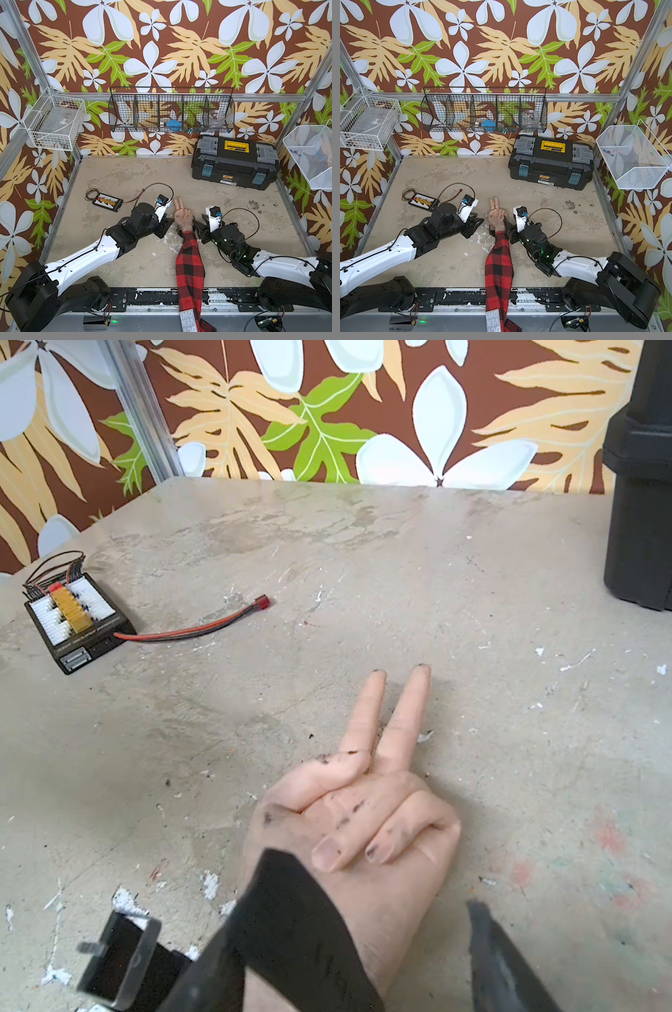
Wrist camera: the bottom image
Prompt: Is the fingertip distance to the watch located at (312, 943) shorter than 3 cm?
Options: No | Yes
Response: Yes

